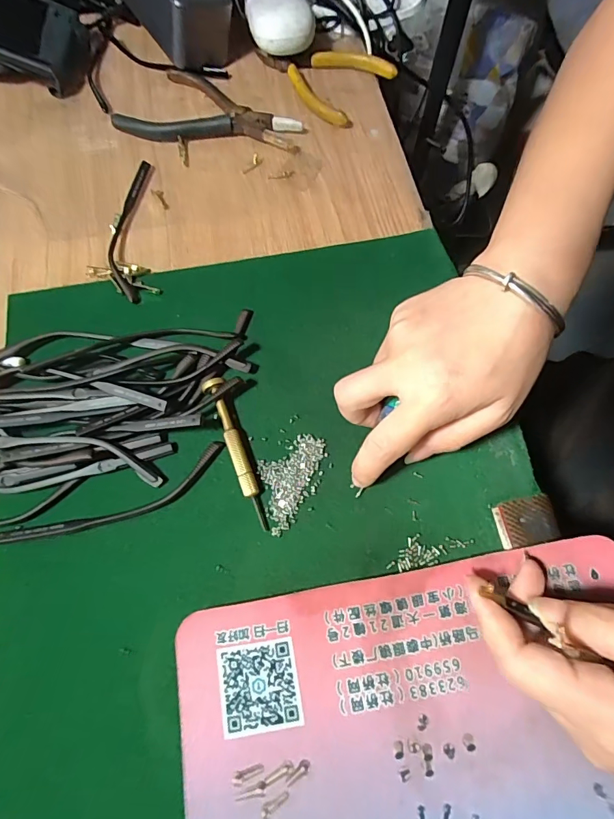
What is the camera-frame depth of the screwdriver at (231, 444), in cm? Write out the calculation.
Edges: (210, 377), (263, 530)
True size parallel to the image plane: about 9.5 cm
Size in pixels = sqrt((263 - 210)^2 + (530 - 377)^2) = 162 px
Focal length: about 420 px
Depth = focal length * true size / size in pixels = 420 * 9.5 / 162 = 24.6 cm
